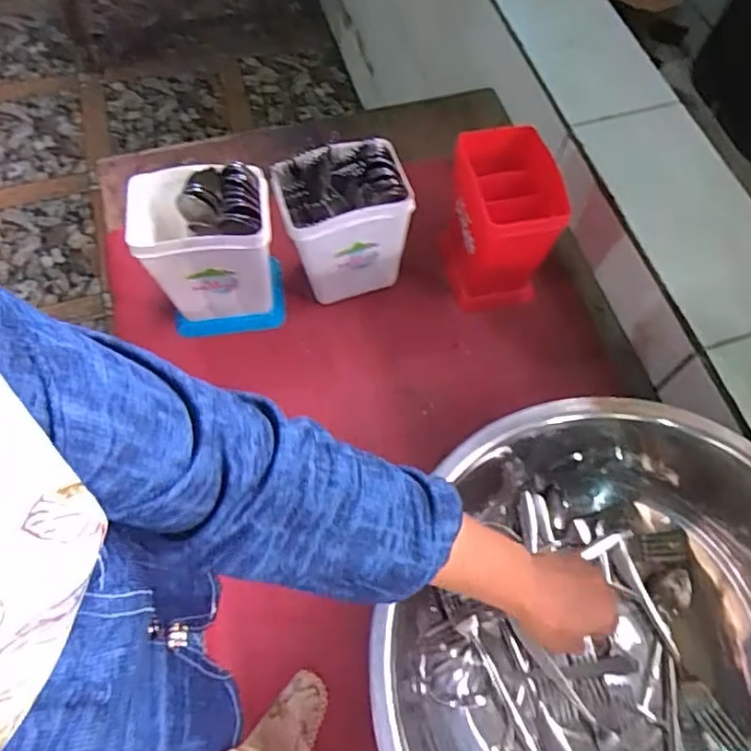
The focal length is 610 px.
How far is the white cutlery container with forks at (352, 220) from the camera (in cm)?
64.2
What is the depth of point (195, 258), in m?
0.57
